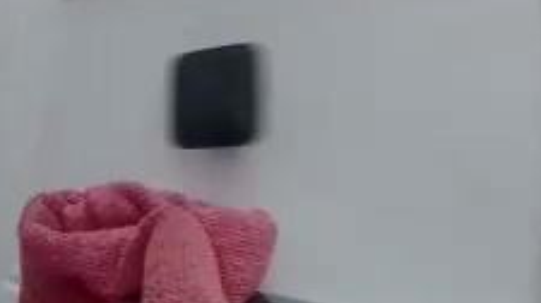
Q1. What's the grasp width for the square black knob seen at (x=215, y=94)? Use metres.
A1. 0.030 m.

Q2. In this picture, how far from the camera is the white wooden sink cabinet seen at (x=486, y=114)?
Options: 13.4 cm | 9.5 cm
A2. 9.5 cm

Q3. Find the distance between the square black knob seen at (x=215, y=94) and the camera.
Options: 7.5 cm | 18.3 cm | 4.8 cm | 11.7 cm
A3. 11.7 cm

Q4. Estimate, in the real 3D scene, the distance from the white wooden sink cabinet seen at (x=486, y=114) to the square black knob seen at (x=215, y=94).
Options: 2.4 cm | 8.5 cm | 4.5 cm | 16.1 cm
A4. 8.5 cm

